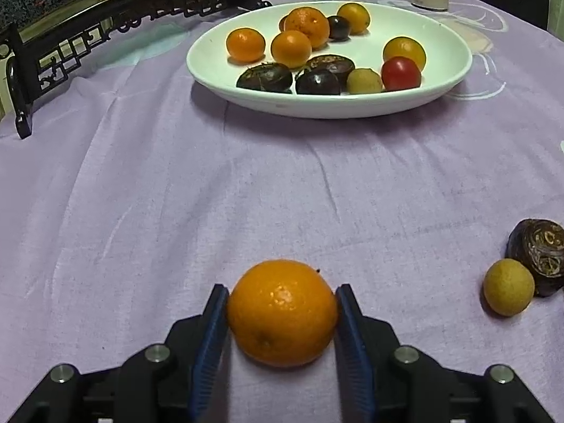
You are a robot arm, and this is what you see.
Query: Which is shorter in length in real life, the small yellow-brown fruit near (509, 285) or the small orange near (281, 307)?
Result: the small yellow-brown fruit
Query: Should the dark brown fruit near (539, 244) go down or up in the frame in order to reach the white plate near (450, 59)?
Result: up
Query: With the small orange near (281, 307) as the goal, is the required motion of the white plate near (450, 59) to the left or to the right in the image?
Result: left
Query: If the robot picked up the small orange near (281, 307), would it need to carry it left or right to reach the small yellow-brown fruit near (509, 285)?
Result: right
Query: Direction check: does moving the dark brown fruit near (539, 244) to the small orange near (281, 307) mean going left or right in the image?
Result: left
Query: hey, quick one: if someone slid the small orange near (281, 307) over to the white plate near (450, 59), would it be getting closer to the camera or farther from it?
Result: farther
